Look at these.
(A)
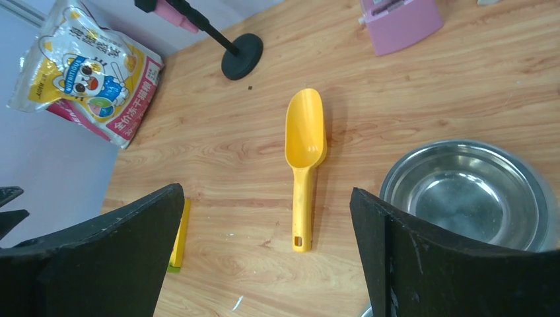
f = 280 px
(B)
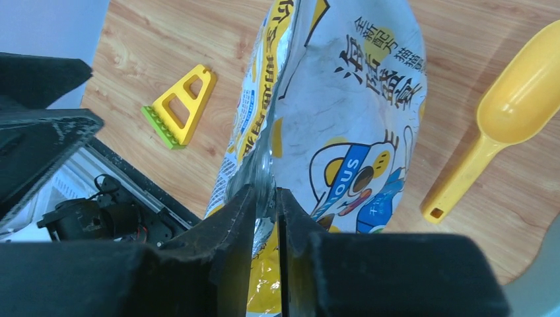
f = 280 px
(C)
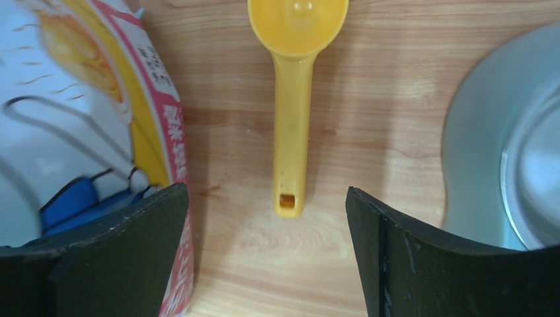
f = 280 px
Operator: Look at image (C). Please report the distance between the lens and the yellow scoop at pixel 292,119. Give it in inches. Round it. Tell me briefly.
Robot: 7 in or so.
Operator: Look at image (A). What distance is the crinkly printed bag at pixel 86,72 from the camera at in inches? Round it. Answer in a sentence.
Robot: Its depth is about 26 in.
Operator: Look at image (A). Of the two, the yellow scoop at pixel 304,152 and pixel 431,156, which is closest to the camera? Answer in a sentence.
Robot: That would be pixel 431,156.
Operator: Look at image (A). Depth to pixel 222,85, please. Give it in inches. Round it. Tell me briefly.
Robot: About 25 in.
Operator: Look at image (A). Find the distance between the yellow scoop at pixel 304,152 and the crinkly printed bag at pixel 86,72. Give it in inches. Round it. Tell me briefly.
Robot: Estimated: 23 in.
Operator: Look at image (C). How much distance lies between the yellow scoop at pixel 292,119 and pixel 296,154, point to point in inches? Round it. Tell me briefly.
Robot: 1 in
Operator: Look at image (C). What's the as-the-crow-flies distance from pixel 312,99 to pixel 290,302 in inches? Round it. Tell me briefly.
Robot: Approximately 7 in.
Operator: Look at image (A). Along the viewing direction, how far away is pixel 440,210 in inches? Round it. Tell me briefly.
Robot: Around 12 in.
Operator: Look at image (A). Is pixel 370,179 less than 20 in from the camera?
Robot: Yes
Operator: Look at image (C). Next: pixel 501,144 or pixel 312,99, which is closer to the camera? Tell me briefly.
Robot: Should be pixel 501,144.
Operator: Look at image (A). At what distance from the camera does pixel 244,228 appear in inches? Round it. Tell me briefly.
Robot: 18 in from the camera.
